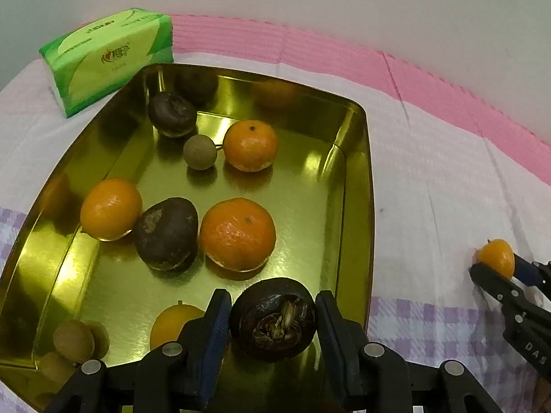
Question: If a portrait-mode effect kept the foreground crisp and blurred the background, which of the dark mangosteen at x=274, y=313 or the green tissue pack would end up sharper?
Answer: The dark mangosteen

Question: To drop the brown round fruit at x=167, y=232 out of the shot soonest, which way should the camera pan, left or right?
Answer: Right

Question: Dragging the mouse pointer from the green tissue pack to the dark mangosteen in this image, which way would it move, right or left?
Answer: Right

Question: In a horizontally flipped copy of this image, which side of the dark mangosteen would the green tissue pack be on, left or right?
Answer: Right

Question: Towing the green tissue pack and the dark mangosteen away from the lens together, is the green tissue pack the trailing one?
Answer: No

